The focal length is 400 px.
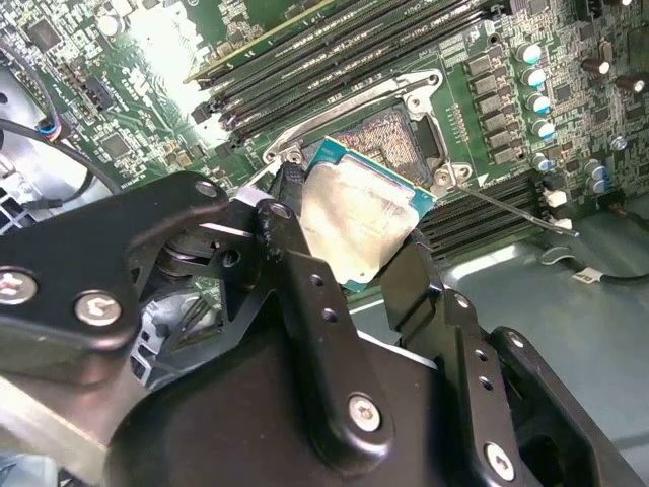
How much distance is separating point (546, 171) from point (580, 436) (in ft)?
0.581

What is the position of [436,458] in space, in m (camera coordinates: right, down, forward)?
(0.020, 0.038, 0.069)

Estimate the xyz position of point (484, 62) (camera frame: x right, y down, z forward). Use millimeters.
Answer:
(77, -86, 191)

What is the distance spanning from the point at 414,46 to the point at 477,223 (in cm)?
11.1

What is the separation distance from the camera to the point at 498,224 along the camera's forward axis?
9.73 inches

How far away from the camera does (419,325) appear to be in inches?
4.67

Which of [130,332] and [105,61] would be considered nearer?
[130,332]

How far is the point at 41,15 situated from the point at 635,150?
12.35 inches

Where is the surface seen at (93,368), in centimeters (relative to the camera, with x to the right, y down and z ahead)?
(-3.3, 1.8, 5.8)

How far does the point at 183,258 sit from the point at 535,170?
206 millimetres

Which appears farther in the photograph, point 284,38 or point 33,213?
point 33,213

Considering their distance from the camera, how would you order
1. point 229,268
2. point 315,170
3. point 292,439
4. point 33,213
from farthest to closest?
point 33,213 → point 315,170 → point 229,268 → point 292,439

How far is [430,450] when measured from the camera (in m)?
0.070

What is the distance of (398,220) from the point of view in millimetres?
141

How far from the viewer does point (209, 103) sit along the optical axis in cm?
19.6

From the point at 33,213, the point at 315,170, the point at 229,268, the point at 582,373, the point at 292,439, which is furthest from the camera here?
the point at 33,213

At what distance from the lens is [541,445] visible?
0.092m

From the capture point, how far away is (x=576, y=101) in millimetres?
207

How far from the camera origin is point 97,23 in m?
0.188

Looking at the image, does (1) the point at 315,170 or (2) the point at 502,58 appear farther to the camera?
(2) the point at 502,58

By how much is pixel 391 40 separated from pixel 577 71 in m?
0.096

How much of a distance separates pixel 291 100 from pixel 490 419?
17.5cm

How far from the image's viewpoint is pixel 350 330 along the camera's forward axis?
7.7 centimetres
